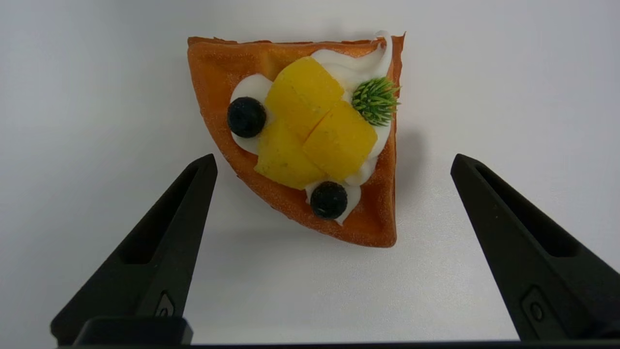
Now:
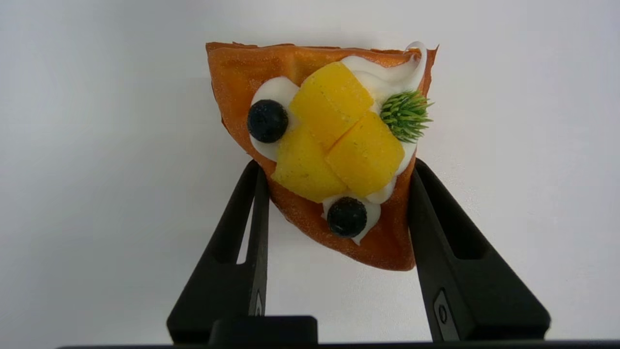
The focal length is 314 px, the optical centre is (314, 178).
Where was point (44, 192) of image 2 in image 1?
[4, 180]
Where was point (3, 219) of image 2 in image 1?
out of view
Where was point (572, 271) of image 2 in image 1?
hidden
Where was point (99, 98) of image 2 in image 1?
[62, 78]
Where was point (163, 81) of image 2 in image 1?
[132, 60]
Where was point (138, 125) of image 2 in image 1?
[106, 108]
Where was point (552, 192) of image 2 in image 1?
[556, 185]
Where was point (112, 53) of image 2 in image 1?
[75, 28]
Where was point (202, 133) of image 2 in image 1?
[175, 117]
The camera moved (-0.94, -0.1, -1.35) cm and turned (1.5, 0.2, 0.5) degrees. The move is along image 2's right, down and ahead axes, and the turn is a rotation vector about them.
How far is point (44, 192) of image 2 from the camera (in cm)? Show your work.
Match in image 1: (4, 180)
Lens distortion: small
Corrected for the turn = (4, 180) rotated by (-1.5, -0.2, -0.5) degrees = (2, 191)
Disparity in x = 2 - 44 = -42 px
Pixels from centre = 2 - 314 = -312 px
Depth = (focal length * move right - pixels from centre * move ahead) / disparity = (314 * (-0.94) - (-312) * (-1.35)) / (-42) = (-295.16 - 421.2) / (-42) = -716.36 / (-42) = 17.1 cm
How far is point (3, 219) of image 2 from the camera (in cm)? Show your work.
Match in image 1: out of view, so can't triangulate
Depth by eye ~ 17.3 cm
